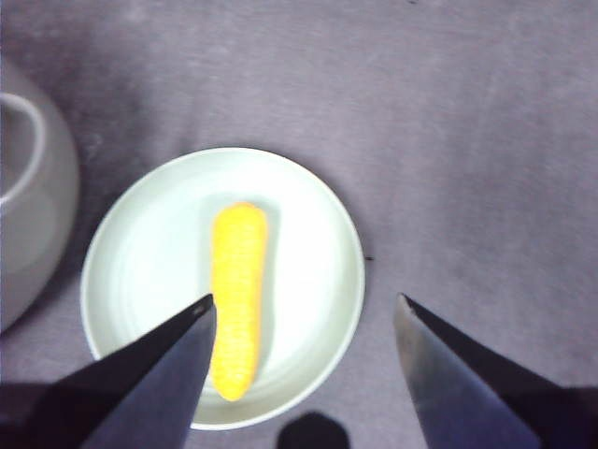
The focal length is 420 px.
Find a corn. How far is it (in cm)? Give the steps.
Pixel: (239, 233)
Edge pixels: (235, 400), (240, 203)
Span in the image = sqrt((240 - 235)^2 + (400 - 203)^2) = 197 px
Actual span ≈ 13.4 cm
Depth = focal length * actual span / span in the image = 420 * 13.4 / 197 = 28.6 cm
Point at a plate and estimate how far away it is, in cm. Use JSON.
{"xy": [146, 270], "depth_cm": 32.8}
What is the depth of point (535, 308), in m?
0.321
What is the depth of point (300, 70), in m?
0.380
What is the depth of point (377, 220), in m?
0.342
